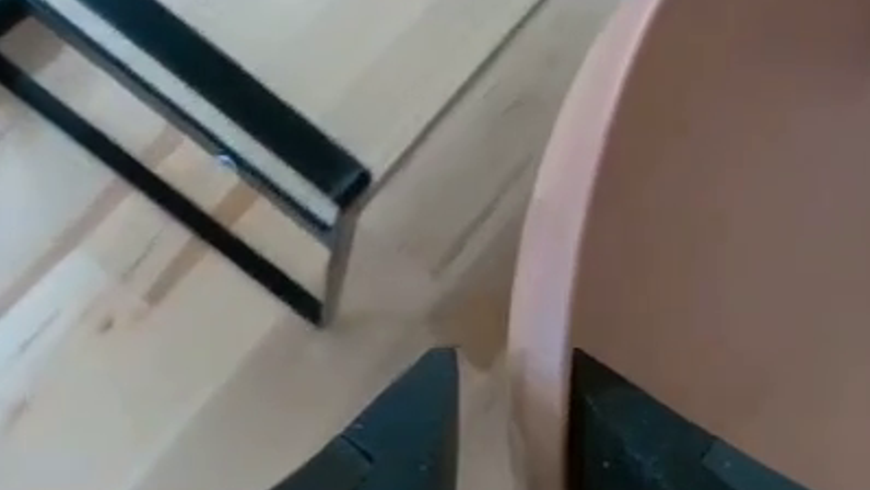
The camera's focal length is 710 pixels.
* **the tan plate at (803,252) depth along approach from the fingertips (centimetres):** 5.5
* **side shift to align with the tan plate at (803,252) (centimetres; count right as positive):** +7.0
